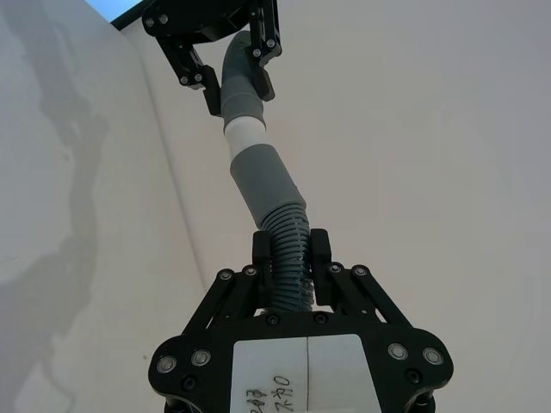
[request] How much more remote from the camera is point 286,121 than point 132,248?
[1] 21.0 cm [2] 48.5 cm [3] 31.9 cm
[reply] 1
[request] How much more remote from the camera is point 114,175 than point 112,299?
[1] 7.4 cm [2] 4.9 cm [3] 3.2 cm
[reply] 1
